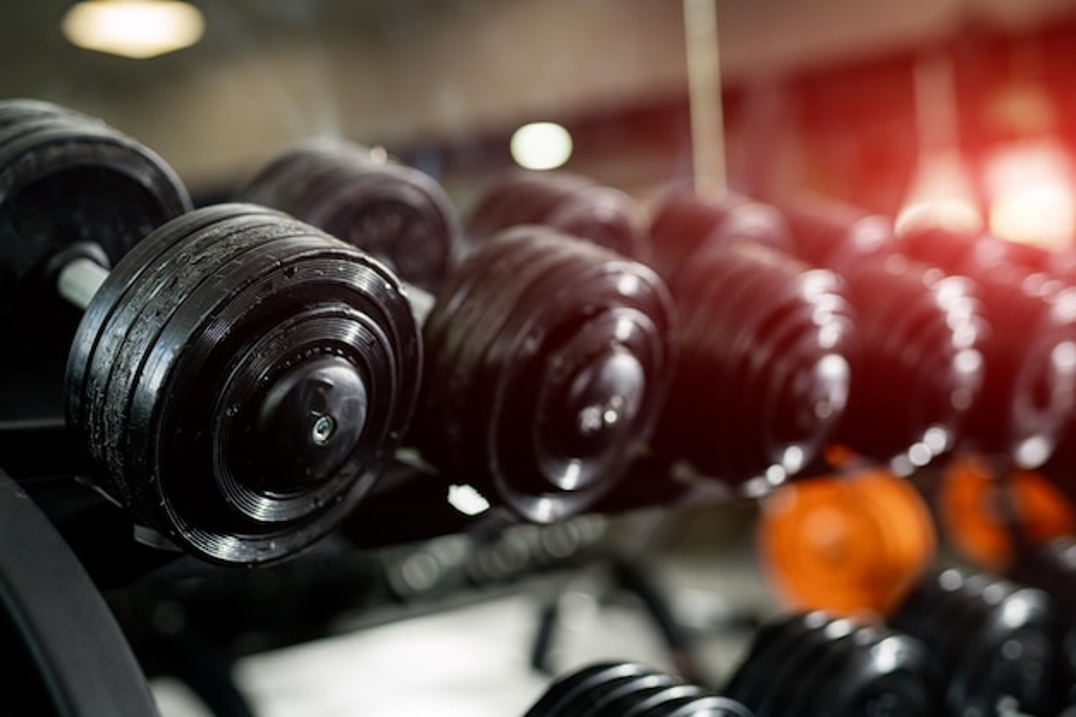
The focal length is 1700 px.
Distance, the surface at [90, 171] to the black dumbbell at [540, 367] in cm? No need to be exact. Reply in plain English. The black dumbbell at [540, 367] lies at a distance from the surface at [90, 171] of about 31 cm.
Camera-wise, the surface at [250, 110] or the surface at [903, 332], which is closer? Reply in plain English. Between the surface at [250, 110] and the surface at [903, 332], the one closer to the camera is the surface at [903, 332].
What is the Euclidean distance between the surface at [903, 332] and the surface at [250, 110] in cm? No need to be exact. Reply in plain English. Measured in 3D, the distance from the surface at [903, 332] to the surface at [250, 110] is 68 cm.
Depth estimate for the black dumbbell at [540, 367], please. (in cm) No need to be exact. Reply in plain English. Looking through the camera, the black dumbbell at [540, 367] is about 109 cm away.
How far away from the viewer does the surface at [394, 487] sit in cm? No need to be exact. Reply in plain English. The camera sees the surface at [394, 487] at a depth of 112 cm.
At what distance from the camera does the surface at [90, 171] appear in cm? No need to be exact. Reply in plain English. The surface at [90, 171] is at a depth of 106 cm.
